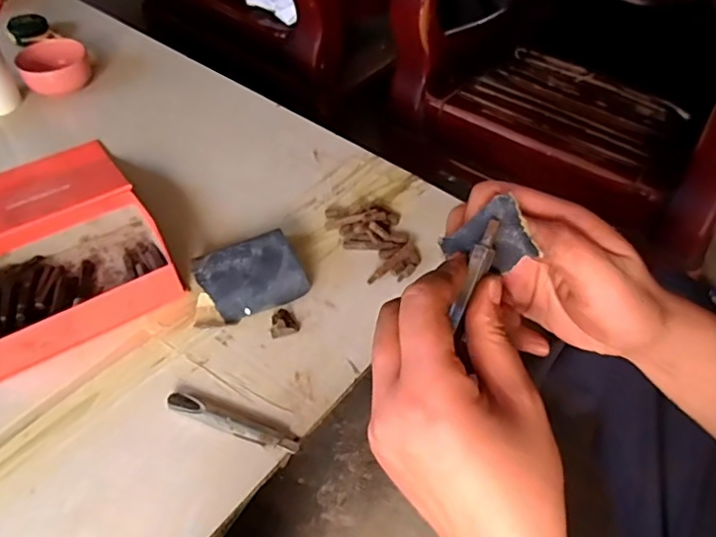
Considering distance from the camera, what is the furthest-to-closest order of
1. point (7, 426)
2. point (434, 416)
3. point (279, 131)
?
point (279, 131), point (7, 426), point (434, 416)

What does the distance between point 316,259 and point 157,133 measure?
341 mm

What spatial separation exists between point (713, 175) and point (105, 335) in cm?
91.0

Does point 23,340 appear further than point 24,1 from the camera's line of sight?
No

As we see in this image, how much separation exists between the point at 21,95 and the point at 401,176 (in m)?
0.614

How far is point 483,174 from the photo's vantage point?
1209 millimetres

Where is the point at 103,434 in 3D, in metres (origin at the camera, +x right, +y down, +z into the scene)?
(-0.243, 0.159, 0.555)

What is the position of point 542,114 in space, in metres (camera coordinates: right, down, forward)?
(0.363, -0.304, 1.100)

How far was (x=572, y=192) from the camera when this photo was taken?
1078 mm

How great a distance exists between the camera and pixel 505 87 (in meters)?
1.180

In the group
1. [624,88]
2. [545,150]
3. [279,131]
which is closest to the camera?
[279,131]

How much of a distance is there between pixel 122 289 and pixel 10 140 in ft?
1.433

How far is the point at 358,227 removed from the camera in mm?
712

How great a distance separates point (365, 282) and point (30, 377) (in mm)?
365

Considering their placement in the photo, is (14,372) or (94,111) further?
(94,111)

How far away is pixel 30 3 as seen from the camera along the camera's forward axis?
1108 mm

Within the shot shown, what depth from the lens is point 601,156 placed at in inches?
39.86

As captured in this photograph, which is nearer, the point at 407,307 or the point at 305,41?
the point at 407,307

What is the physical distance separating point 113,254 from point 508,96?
2.684ft

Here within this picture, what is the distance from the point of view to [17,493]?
52.1cm

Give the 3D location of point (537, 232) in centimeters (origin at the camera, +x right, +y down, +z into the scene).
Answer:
(8.3, -1.7, 25.7)

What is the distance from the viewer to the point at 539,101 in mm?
1137

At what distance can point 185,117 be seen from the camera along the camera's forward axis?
2.820 feet
